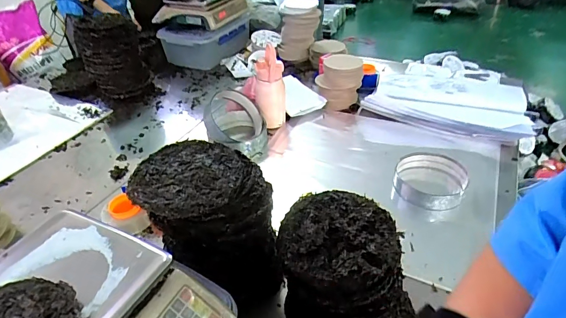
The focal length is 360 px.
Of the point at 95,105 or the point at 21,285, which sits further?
the point at 95,105

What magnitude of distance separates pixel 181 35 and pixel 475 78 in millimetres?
1236

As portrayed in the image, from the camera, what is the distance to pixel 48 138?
1.186 meters

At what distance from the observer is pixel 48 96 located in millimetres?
1390

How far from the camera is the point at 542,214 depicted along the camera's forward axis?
303mm

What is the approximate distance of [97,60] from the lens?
1260mm

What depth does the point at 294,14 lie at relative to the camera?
4.947 feet

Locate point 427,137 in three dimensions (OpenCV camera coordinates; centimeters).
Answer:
(47.2, -6.8, 120.7)

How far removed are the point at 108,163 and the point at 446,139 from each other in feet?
3.520

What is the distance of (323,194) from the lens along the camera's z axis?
689mm

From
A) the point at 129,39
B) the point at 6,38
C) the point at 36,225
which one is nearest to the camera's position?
the point at 36,225

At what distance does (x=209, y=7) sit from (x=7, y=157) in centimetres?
89.3

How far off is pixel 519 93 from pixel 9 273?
1.606m

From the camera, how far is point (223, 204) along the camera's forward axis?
1.876 ft

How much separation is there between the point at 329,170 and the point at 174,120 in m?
0.600

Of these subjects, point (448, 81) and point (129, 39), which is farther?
point (448, 81)

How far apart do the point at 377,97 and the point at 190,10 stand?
795 mm

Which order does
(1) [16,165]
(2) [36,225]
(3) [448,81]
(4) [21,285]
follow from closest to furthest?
(4) [21,285] → (2) [36,225] → (1) [16,165] → (3) [448,81]

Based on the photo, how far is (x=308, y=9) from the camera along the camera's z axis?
1.523 meters

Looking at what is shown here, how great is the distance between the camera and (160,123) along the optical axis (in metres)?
1.290

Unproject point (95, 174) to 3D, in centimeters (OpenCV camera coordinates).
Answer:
(-56.4, 4.8, 106.1)

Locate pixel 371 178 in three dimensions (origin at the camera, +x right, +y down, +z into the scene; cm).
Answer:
(26.6, 5.8, 109.7)

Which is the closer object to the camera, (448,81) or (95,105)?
(95,105)
